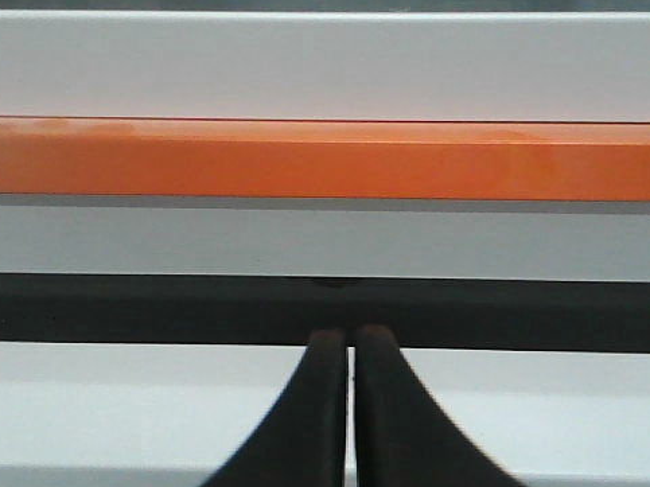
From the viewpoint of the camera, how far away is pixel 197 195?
0.232m

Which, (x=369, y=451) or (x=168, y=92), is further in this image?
(x=168, y=92)

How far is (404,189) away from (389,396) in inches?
5.70

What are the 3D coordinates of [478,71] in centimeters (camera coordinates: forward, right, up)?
(23.1, 5.4, 6.1)

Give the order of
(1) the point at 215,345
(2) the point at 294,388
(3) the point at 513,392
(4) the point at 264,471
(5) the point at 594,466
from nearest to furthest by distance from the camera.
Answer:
1. (4) the point at 264,471
2. (2) the point at 294,388
3. (5) the point at 594,466
4. (3) the point at 513,392
5. (1) the point at 215,345

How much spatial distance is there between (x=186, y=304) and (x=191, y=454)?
6.6 centimetres

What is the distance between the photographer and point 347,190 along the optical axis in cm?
22.8

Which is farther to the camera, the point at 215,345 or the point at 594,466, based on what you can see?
the point at 215,345

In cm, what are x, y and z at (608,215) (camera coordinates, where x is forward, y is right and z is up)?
(24.5, 10.5, 1.0)

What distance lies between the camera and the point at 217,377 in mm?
264

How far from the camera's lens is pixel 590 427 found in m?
0.237

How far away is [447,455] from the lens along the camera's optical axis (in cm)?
7.4

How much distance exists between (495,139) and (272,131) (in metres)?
0.077

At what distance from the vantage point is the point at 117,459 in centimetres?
23.1

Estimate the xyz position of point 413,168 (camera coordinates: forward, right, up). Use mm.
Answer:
(224, 30, 26)

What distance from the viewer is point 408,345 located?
0.276 metres

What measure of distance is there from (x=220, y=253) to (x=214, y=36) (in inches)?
3.25

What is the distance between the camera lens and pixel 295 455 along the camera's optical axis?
0.247 ft

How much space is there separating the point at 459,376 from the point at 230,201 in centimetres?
11.2

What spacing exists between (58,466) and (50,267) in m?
0.080

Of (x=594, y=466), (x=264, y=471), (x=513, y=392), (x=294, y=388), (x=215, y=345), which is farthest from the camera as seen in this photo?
(x=215, y=345)

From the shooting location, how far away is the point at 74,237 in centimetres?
26.3

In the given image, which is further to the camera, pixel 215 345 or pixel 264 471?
pixel 215 345
